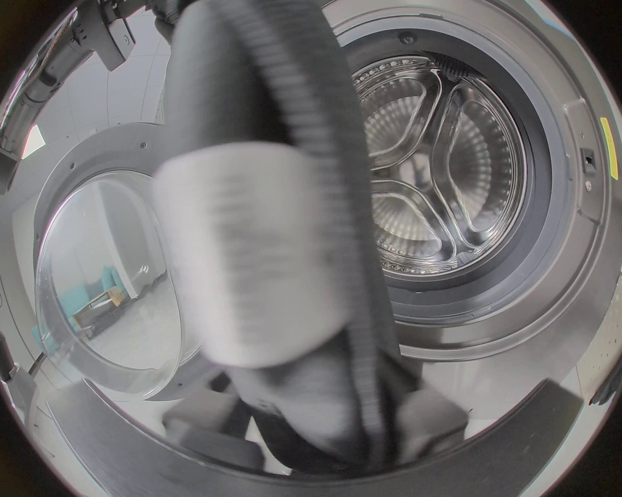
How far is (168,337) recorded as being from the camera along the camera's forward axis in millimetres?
181

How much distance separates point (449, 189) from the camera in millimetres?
302

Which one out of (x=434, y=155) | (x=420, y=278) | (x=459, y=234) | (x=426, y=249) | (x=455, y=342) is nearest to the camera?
(x=455, y=342)

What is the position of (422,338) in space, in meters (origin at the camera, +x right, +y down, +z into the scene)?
(0.139, 0.113, 0.171)

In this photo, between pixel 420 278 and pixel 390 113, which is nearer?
pixel 420 278

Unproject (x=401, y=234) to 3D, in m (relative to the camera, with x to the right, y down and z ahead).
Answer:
(0.241, -0.036, 0.417)

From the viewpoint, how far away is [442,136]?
26.4cm

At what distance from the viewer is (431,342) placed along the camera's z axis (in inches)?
6.48

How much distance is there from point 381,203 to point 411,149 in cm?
15.9

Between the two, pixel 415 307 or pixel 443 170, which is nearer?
pixel 415 307

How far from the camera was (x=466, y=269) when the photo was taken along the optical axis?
17.2 cm

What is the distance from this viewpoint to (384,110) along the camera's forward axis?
32.3cm

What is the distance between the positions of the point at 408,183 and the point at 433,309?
0.316 m

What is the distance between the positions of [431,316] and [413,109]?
429 millimetres

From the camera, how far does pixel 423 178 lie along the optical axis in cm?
32.6

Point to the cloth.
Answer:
(311, 388)

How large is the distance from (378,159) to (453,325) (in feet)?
1.283

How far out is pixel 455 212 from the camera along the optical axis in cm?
31.5
